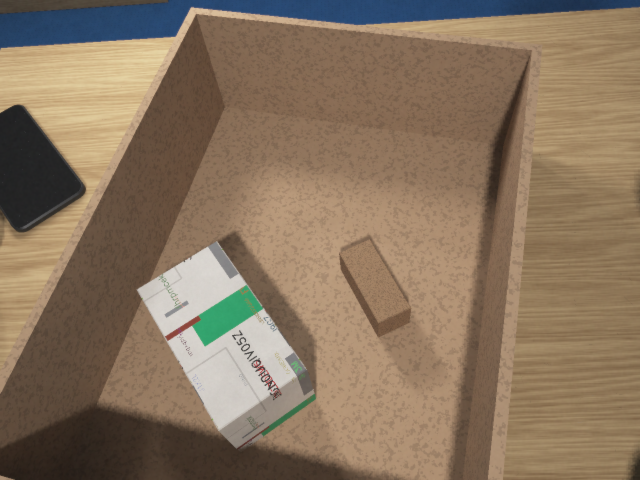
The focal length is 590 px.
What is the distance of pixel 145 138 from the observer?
0.466 meters

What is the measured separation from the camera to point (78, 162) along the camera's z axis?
1.955ft

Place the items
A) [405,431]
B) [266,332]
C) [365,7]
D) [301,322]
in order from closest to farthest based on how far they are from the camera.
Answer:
[266,332] → [405,431] → [301,322] → [365,7]

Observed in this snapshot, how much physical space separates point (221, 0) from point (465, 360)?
1.937 meters

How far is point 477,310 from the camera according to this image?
47.9cm

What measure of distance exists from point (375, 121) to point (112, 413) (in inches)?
13.92

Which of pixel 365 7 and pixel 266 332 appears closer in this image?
pixel 266 332

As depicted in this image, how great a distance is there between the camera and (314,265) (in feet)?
1.679

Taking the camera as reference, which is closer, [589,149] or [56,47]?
[589,149]

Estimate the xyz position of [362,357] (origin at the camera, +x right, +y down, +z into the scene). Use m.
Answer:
(0.034, 0.094, 0.467)

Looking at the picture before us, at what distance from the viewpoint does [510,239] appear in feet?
1.270

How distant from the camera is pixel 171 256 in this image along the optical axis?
0.528 m

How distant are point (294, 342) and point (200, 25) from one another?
0.293 m

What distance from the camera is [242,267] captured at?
0.516 meters

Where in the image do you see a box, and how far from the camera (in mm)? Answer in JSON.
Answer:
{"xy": [374, 288], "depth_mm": 461}

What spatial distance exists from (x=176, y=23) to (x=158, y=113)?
1730 mm

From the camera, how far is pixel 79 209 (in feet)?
1.856

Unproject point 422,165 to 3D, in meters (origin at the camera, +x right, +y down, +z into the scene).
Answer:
(0.098, -0.071, 0.557)
